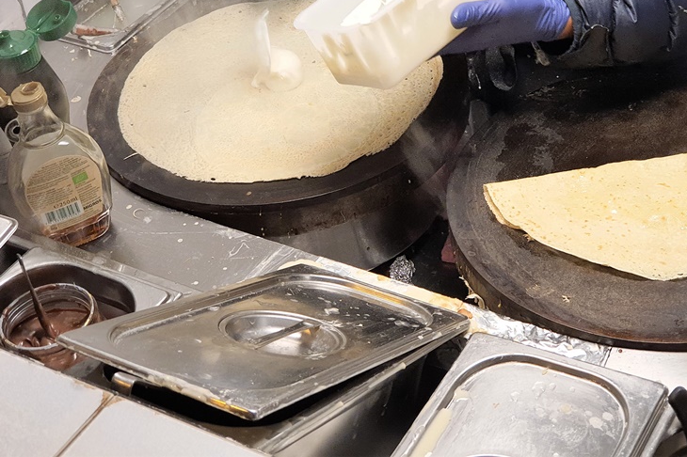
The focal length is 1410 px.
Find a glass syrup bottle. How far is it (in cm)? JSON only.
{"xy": [56, 174], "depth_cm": 128.5}
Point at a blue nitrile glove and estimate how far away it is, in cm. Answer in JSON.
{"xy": [508, 21], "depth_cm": 136.8}
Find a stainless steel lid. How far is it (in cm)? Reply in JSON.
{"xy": [265, 339], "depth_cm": 107.5}
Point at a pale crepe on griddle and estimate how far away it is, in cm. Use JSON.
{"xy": [681, 203], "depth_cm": 135.0}
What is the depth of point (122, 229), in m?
1.349
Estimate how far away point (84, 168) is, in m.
1.297
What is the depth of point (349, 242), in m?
1.420
